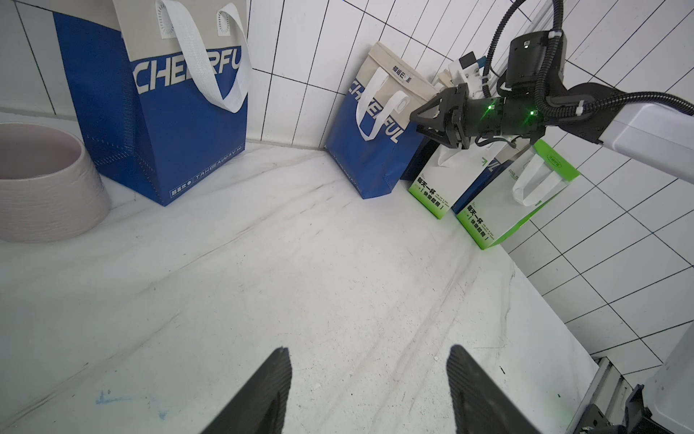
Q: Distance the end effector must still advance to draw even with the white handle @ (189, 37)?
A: about 272 mm
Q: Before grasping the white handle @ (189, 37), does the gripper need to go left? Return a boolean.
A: true
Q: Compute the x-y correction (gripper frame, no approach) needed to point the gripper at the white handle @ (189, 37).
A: left by 194 mm and up by 135 mm
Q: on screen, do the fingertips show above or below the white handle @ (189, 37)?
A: below
